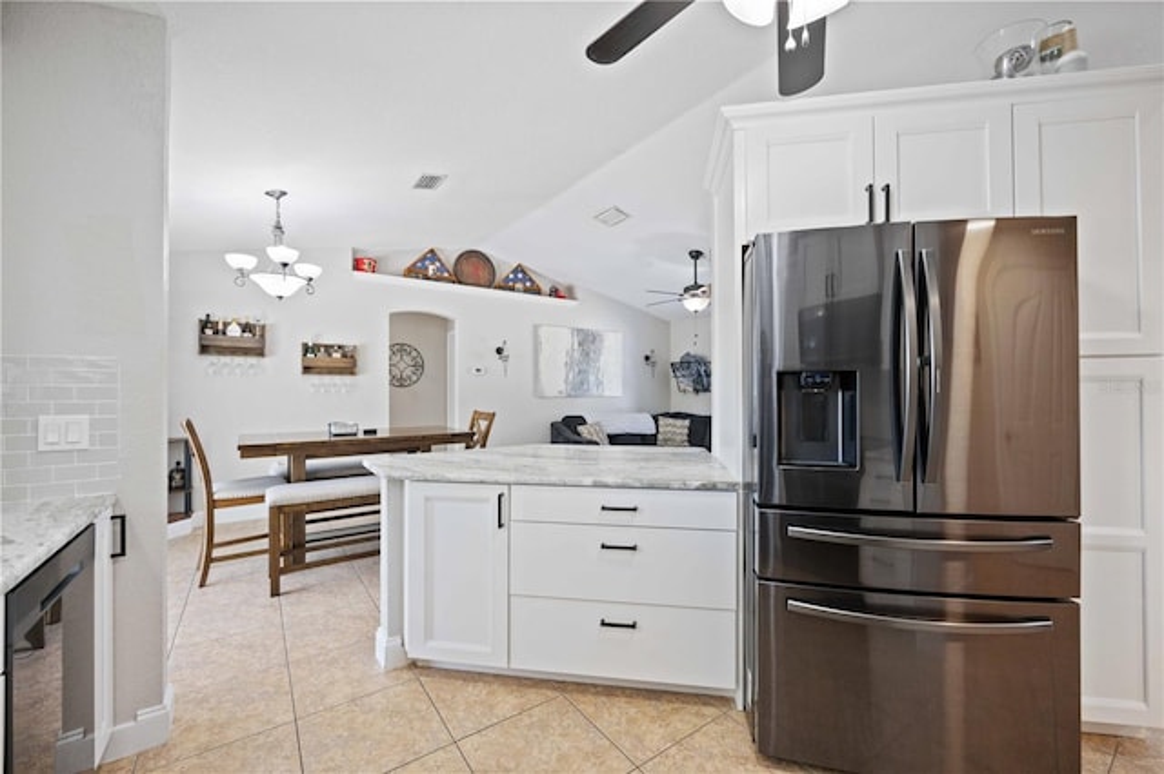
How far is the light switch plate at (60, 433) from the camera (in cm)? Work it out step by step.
Endpoints: (37, 433), (90, 433)
True span ≈ 15.6 cm
Span in pixels = 90 − 37 = 53 px
Focal length ≈ 530 px
Depth = focal length × true span / span in pixels = 530 × 15.6 / 53 = 156.0 cm
